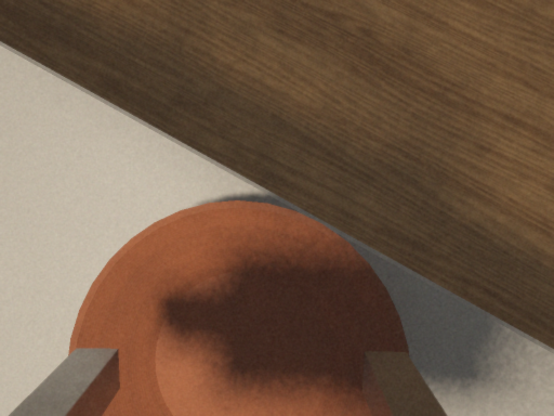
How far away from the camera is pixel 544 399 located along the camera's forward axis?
0.172 meters

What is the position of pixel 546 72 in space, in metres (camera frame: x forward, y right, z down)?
(0.880, 0.605, -0.304)

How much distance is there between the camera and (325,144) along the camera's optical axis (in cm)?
89.7

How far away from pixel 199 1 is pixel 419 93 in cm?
56.1

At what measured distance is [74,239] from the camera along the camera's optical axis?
19.0 centimetres

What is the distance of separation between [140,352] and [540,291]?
92.7 centimetres

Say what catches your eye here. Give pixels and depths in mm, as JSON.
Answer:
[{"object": "plate", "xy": [238, 316], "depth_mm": 179}]

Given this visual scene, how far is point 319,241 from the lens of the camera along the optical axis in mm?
164

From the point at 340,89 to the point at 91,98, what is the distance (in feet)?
2.558

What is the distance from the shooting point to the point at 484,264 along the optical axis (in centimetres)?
85.8

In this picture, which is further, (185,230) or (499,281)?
(499,281)

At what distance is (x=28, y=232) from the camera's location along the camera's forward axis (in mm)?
191

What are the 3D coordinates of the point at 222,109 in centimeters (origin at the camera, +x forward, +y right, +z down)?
(91.7, -12.7, -22.8)

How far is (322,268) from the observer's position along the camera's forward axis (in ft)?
0.553

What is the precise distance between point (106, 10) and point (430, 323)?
3.461 feet

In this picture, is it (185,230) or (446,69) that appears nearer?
(185,230)

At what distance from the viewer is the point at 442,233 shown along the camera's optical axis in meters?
0.868

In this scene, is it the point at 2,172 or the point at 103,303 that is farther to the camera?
the point at 2,172
